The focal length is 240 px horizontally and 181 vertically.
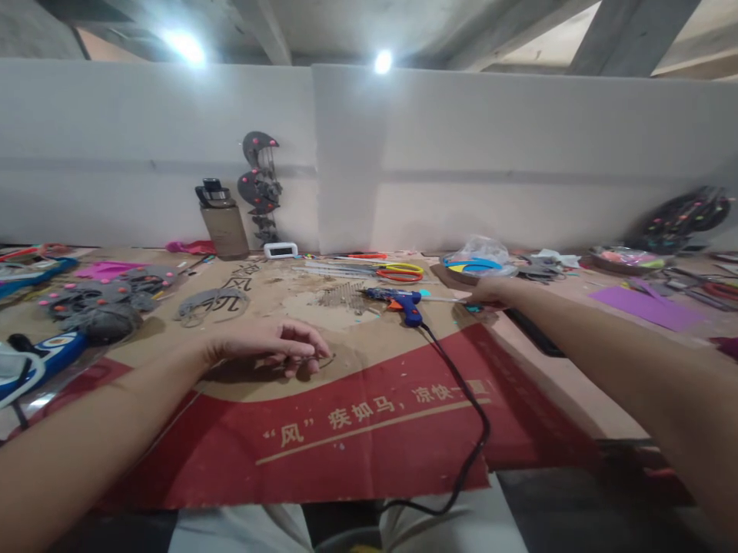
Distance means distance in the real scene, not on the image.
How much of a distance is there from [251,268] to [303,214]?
0.702 ft

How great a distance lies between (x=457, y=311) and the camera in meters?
0.47

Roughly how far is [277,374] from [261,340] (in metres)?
0.08

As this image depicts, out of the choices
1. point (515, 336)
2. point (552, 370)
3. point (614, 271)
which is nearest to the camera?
point (552, 370)

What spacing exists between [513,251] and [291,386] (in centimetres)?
82.2

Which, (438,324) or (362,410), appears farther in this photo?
(438,324)

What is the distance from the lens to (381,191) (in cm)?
60.0

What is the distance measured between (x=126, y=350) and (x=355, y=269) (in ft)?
1.47

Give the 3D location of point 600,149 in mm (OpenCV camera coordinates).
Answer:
(525, -387, 615)

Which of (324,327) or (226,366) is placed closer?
(226,366)

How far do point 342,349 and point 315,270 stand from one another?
0.29 metres

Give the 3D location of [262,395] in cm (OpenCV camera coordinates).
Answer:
(-12.1, 17.9, 26.6)

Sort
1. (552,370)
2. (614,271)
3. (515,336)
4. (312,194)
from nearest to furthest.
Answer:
(552,370) → (515,336) → (312,194) → (614,271)

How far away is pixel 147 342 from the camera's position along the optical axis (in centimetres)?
32.2

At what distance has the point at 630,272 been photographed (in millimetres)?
725

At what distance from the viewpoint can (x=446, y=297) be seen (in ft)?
1.65

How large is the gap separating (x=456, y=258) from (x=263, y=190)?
505mm

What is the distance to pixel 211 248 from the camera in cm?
62.0

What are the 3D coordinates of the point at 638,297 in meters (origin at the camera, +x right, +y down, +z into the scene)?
(0.584, 0.060, 0.603)

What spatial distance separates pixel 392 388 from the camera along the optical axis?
300mm

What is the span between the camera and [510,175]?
62.9 centimetres

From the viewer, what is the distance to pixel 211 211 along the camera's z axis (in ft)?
1.74

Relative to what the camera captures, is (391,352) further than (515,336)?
No
